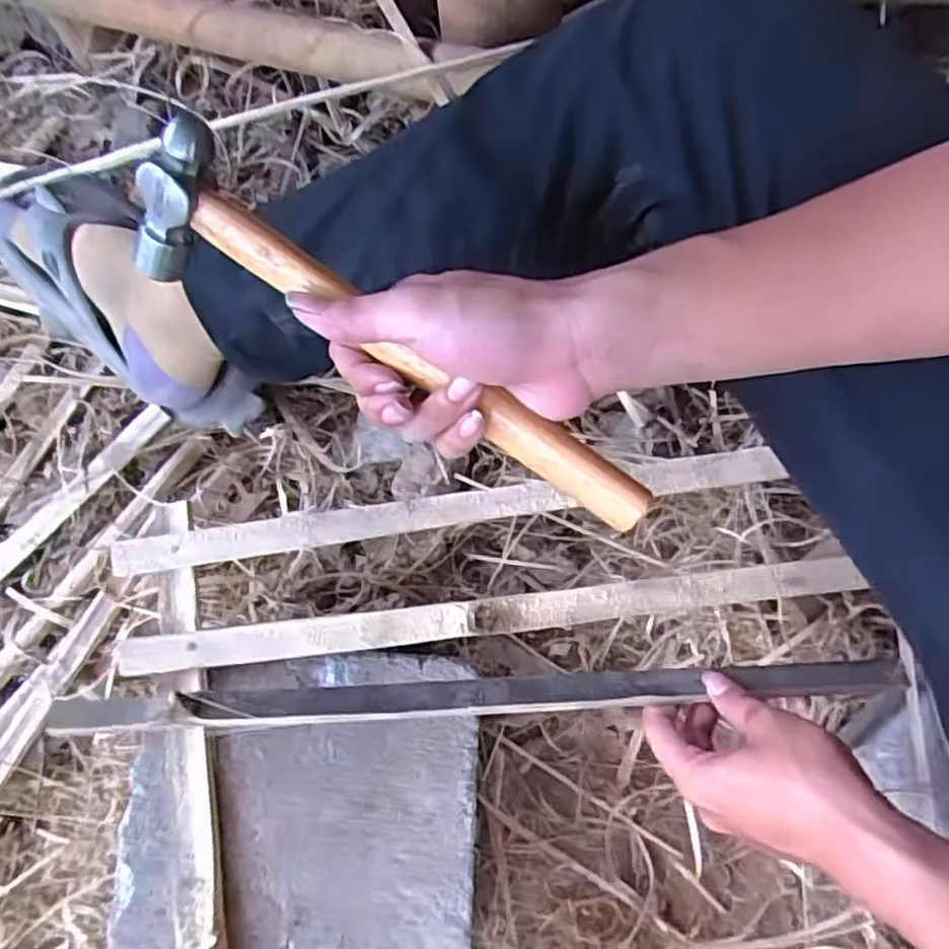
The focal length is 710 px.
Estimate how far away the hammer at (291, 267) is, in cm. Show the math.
Opposite edges: (161, 134), (633, 529)
True size parallel to the image plane ≈ 28.1 cm
Size in pixels = √((633 - 161)² + (529 - 134)²) = 615 px
Depth = focal length × true size / size in pixels = 710 × 28.1 / 615 = 32.4 cm
